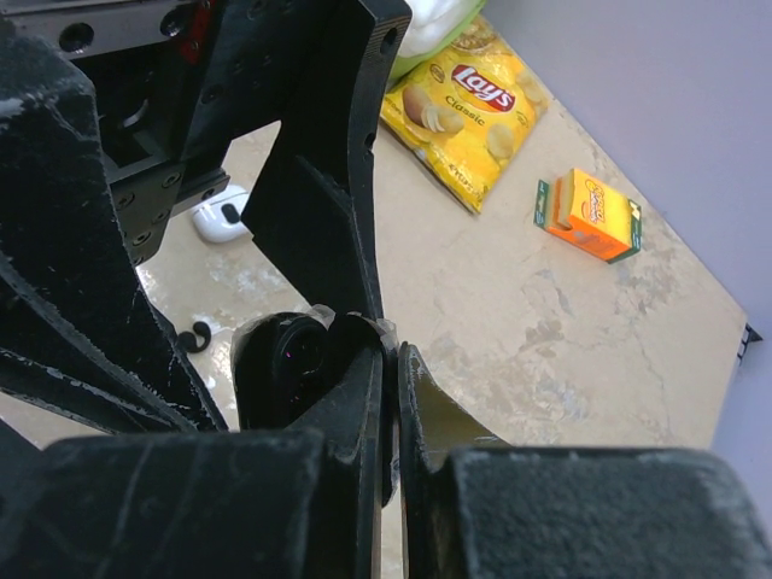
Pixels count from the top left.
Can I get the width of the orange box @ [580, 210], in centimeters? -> 8.4 cm
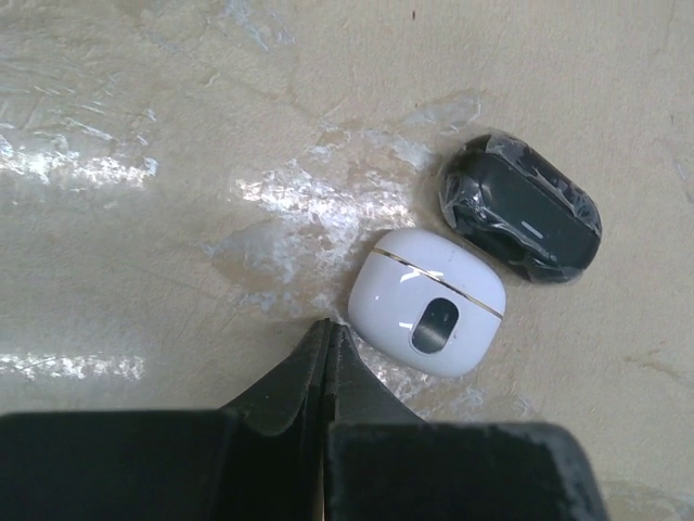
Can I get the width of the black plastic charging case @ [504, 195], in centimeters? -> 3.7 cm
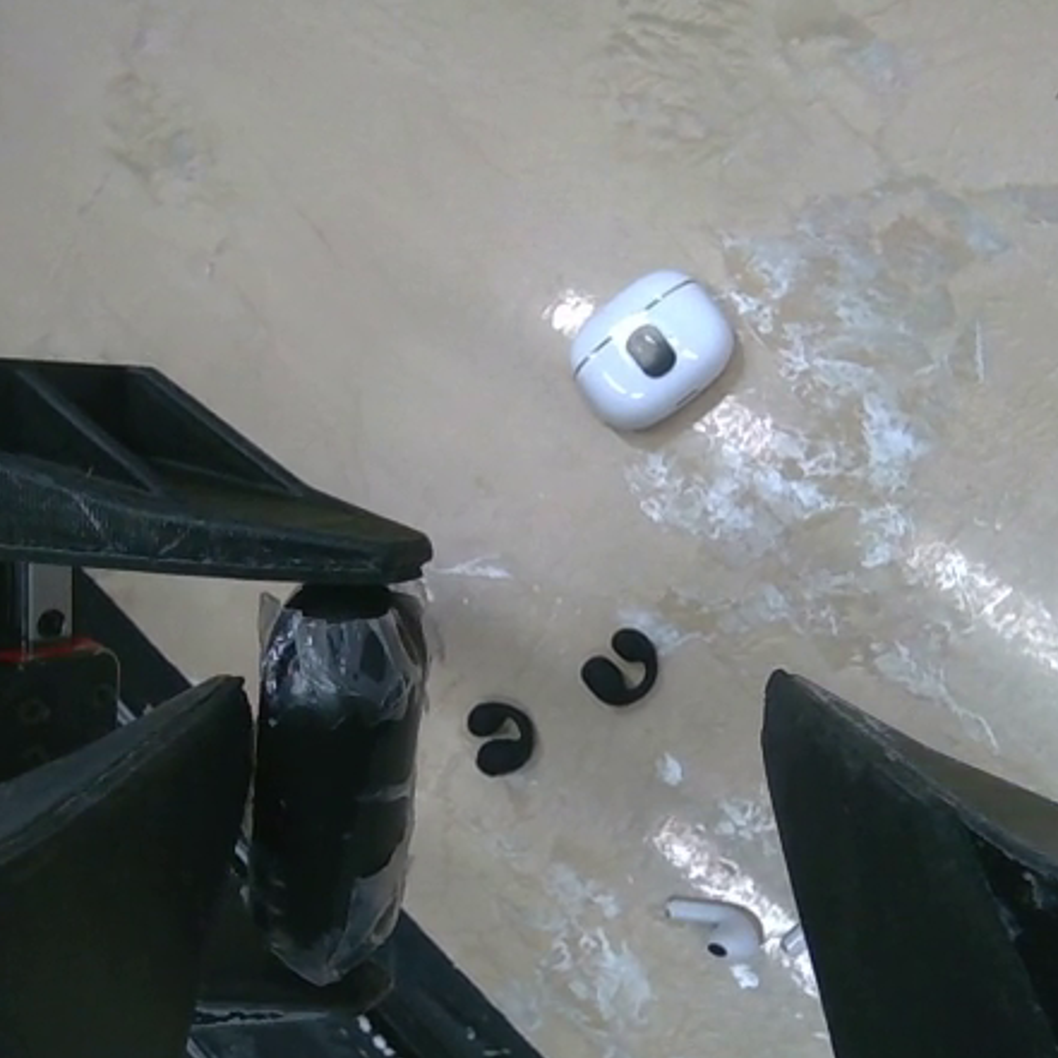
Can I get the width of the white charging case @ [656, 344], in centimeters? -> 5.3 cm
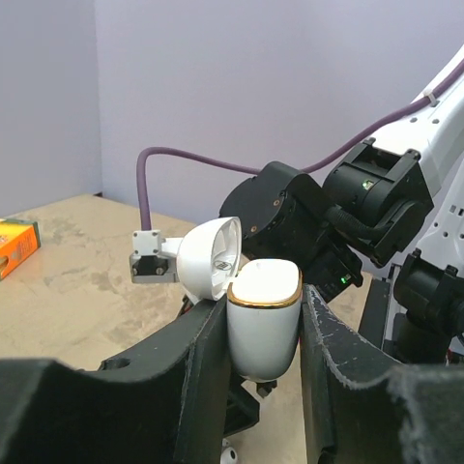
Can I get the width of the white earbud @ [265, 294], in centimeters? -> 2.1 cm
